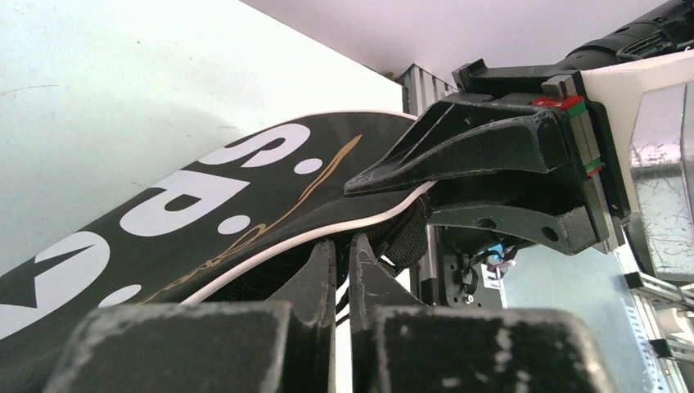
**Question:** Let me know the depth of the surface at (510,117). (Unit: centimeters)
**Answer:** 14.3

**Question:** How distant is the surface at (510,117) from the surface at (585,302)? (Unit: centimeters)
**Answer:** 56.9

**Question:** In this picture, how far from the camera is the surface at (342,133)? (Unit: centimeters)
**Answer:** 26.1

